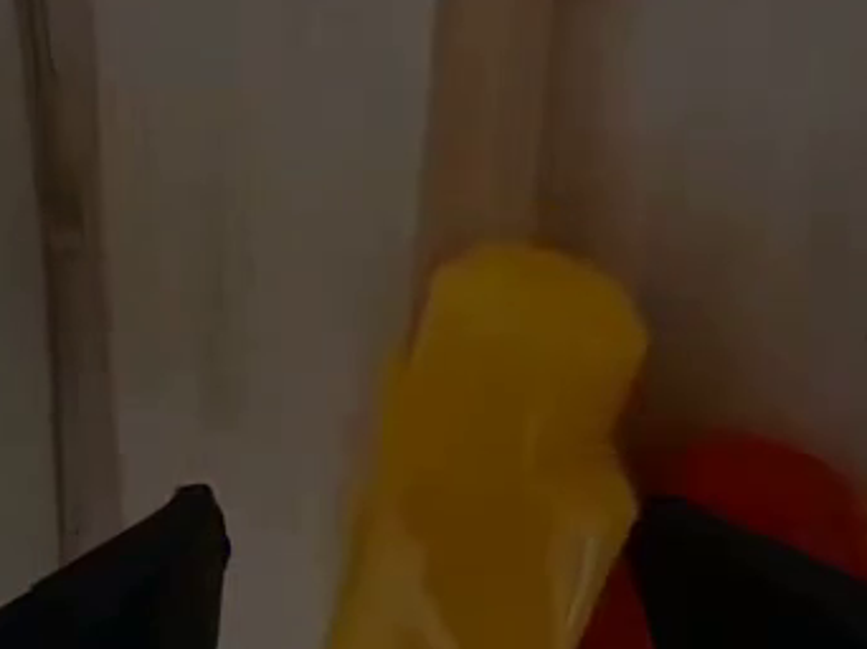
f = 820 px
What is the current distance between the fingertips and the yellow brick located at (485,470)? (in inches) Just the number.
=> 0.6
